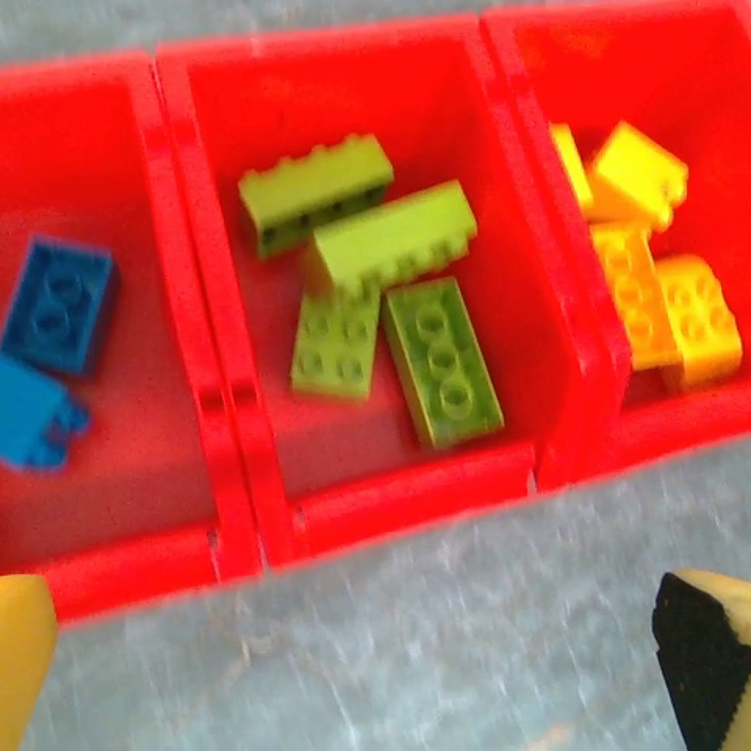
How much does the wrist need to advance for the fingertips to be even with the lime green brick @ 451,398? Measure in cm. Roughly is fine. Along where the gripper points, the separation between its tips and the lime green brick @ 451,398 is 15 centimeters.
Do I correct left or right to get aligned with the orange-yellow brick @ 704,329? With the gripper as reference, the orange-yellow brick @ 704,329 sits to the right.
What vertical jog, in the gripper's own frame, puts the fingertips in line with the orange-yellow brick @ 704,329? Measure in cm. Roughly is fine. In the gripper's frame, the vertical correction needed to align with the orange-yellow brick @ 704,329 is 3 centimeters down.
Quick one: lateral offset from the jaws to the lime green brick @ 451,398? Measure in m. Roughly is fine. With respect to the gripper tips, the lateral displacement of the lime green brick @ 451,398 is 0.04 meters to the right.
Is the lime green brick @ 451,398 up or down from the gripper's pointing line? To aim directly at the lime green brick @ 451,398, the end effector must shift, in its own frame, down.
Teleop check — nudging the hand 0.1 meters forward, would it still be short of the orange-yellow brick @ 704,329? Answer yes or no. Yes.
